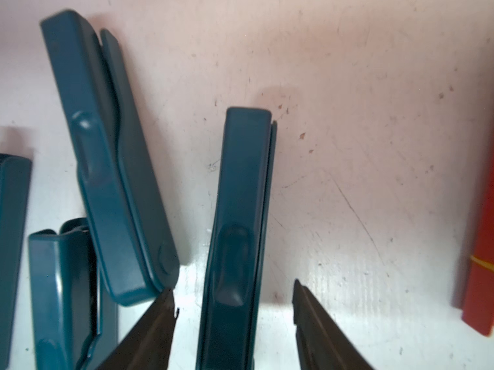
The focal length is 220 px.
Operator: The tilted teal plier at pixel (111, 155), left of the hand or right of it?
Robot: Left.
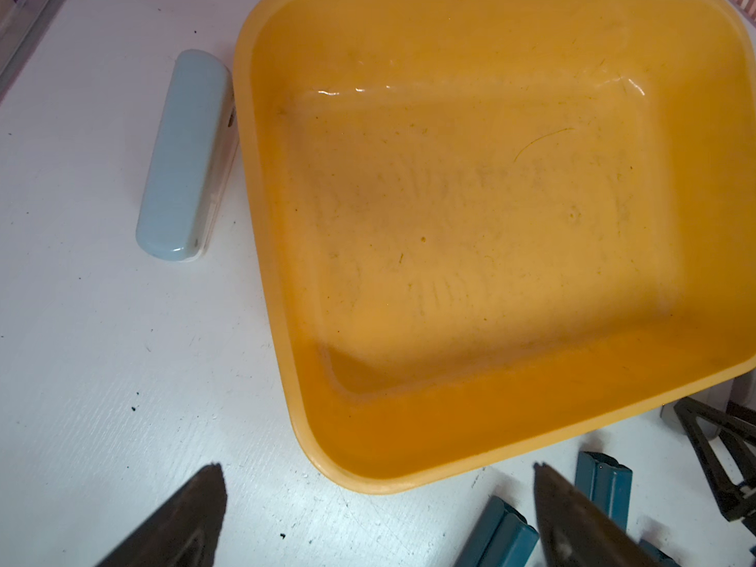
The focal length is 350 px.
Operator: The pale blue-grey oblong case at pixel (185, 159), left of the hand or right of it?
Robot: Left.
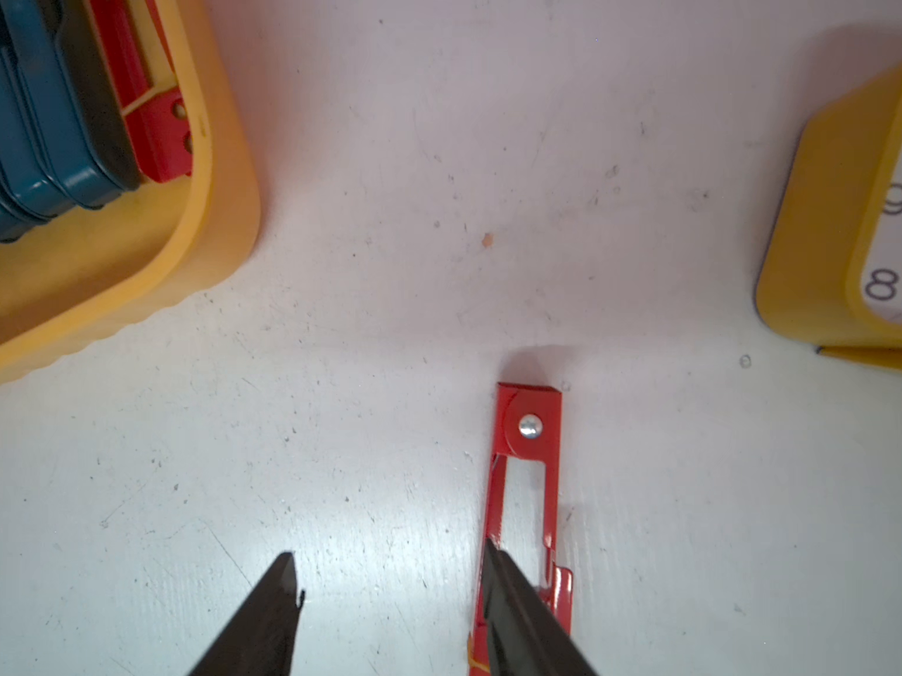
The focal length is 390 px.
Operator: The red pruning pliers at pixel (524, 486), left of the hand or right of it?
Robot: Right.
